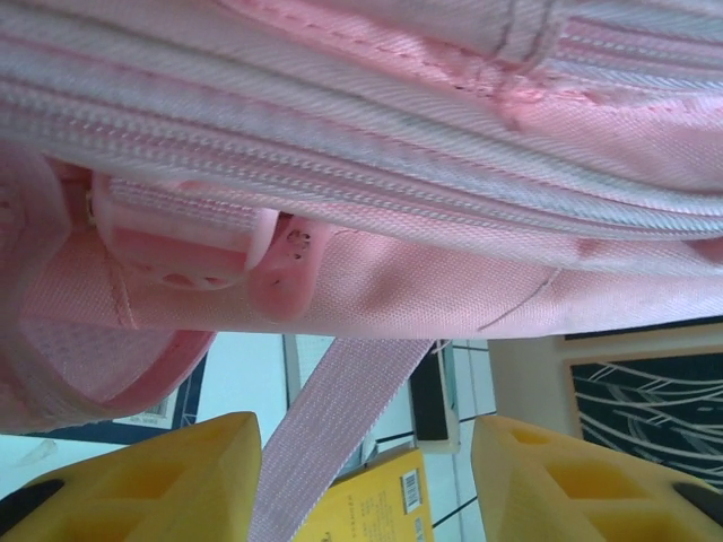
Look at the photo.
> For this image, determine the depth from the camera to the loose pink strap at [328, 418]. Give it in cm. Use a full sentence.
The z-distance from the camera to the loose pink strap at [328, 418] is 14.3 cm.
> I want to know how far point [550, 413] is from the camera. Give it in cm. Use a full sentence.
Relative to the camera, point [550, 413] sits at a depth of 75.9 cm.
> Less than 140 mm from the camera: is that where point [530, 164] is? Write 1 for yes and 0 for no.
1
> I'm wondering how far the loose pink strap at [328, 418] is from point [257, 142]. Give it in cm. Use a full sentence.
Measured in 3D, the distance from point [257, 142] to the loose pink strap at [328, 418] is 10.3 cm.
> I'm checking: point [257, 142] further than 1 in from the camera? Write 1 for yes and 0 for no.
1
